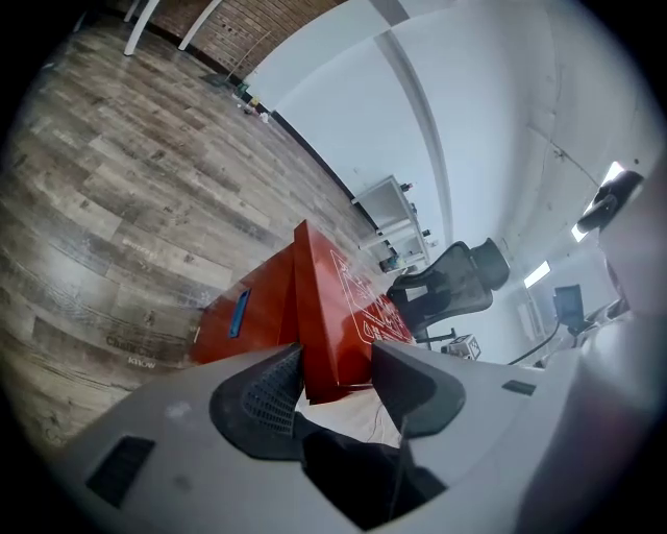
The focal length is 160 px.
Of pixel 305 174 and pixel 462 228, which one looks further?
pixel 462 228

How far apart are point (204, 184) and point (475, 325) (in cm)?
385.3

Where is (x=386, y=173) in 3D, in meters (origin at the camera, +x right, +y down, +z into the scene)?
(0.710, -1.343, 2.043)

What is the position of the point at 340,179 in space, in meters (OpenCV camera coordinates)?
(0.045, -1.275, 2.158)

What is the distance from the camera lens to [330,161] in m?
1.902

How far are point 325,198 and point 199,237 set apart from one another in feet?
4.379

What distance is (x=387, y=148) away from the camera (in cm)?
171.9

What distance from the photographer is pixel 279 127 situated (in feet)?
4.418

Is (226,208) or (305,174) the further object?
(305,174)

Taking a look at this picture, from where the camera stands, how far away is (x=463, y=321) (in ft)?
7.892

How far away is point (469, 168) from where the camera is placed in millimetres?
1718

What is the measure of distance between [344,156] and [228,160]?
5.361 feet

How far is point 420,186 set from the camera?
213.5 centimetres

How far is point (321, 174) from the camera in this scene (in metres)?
1.781

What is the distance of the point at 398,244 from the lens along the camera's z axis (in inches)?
130.84

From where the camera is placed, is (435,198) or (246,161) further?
(435,198)

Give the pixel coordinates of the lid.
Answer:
(334, 314)

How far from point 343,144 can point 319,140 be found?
1.029 feet
